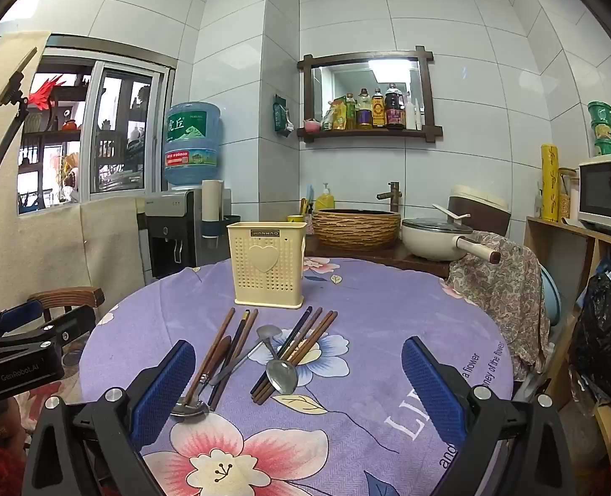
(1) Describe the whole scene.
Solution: A robot with two grippers faces a round table covered in a purple cloth with large flowers. Chopsticks, metal utensils and a cream-coloured plastic basket sit on the table. Behind it are a white-tiled wall with a framed mirror, a water dispenser, a pan with a lid and a window on the left.
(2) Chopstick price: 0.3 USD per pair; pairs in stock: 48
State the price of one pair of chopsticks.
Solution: 0.3 USD
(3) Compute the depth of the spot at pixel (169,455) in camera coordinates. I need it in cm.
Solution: 14.4
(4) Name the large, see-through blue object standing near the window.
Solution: A water cooler bottle
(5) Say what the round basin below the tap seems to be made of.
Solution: It seems to be made of woven wicker or a similar woven material.
